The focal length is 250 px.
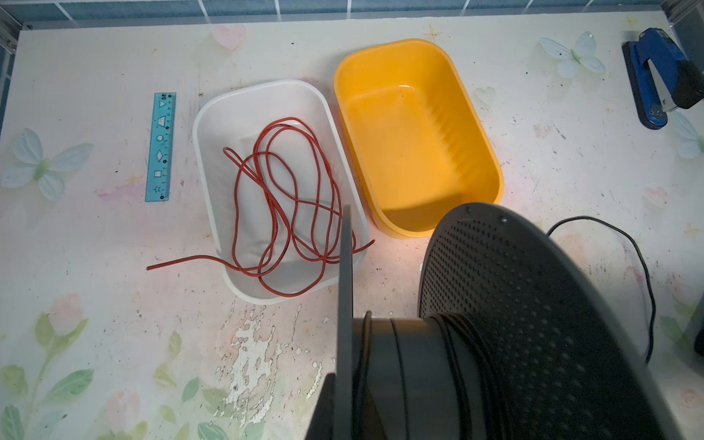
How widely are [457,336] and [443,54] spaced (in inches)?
13.97

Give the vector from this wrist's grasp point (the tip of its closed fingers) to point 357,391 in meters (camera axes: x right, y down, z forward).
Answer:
(0.005, -0.009, -0.020)

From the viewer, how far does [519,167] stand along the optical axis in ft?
1.237

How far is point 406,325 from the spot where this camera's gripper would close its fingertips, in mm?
47

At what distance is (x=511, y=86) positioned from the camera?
0.406 m

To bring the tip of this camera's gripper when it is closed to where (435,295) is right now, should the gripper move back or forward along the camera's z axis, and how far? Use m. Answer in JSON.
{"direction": "forward", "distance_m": 0.065}

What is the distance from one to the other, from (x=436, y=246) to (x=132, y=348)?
1.203 ft

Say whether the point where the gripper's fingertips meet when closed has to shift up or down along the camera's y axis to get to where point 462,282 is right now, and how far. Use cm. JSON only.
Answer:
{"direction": "up", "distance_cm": 3.0}

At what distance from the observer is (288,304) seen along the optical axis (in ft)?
1.049

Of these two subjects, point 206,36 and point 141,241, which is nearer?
point 141,241

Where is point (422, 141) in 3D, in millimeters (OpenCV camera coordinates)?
(122, -139, 374)

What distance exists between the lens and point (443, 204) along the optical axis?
354 mm

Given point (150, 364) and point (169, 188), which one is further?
point (169, 188)

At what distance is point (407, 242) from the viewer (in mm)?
343

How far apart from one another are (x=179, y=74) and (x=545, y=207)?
0.586m

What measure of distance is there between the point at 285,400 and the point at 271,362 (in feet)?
0.145

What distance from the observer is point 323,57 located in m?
0.398

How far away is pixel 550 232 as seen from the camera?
0.356 meters

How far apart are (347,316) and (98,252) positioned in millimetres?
401

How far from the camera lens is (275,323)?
1.031 feet

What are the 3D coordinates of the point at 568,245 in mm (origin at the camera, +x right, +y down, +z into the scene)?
(326, 6, 356)

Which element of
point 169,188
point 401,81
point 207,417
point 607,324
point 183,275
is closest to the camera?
point 607,324

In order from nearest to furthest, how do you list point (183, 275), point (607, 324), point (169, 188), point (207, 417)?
point (607, 324), point (207, 417), point (183, 275), point (169, 188)

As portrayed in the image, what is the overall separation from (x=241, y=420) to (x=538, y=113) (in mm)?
595

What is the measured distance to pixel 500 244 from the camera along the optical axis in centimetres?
10.2

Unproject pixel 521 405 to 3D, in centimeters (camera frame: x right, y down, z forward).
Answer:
(6.4, 5.4, 8.7)

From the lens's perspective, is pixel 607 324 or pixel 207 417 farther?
pixel 207 417
